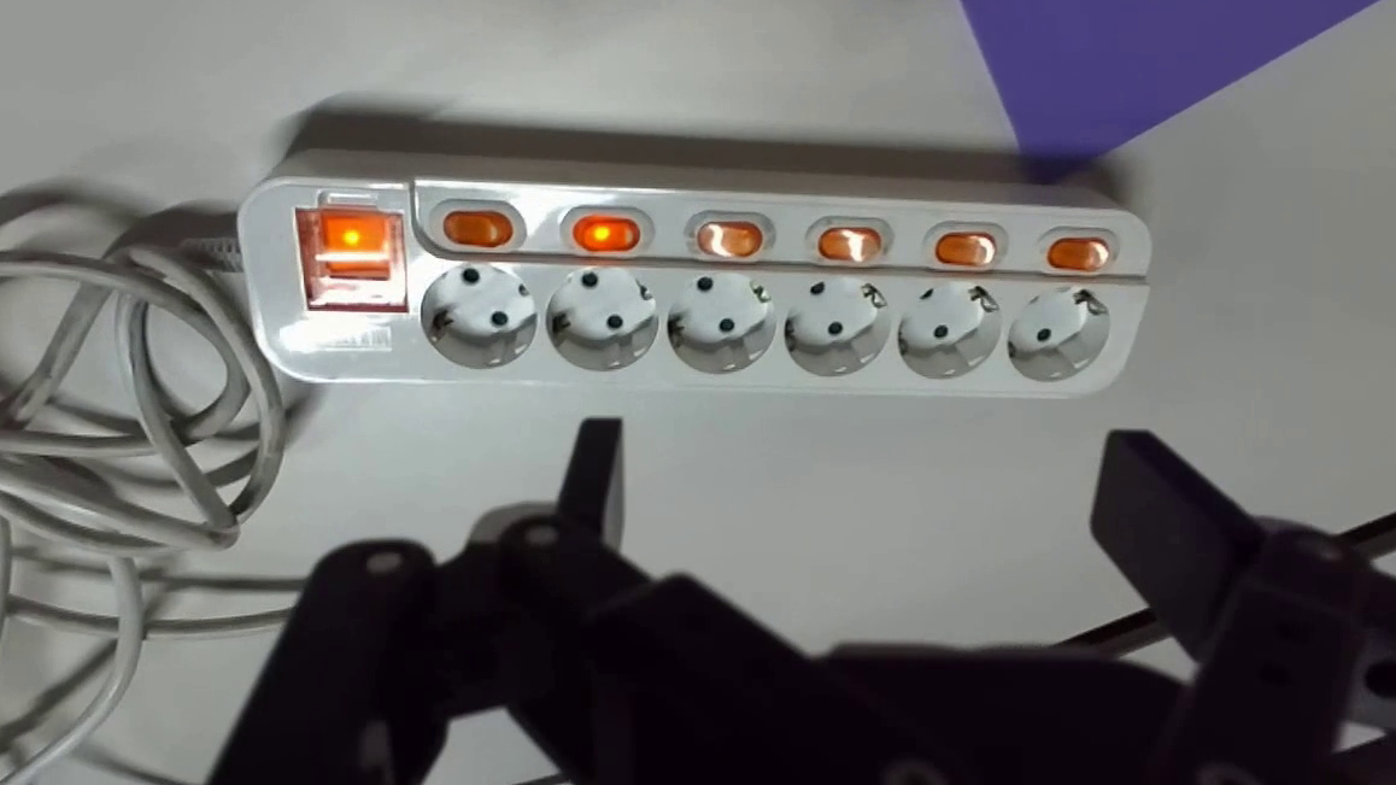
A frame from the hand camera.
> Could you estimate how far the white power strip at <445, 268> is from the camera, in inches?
~11.6 in.
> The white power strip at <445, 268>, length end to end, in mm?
~312 mm.
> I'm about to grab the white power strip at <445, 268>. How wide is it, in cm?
~7.7 cm.
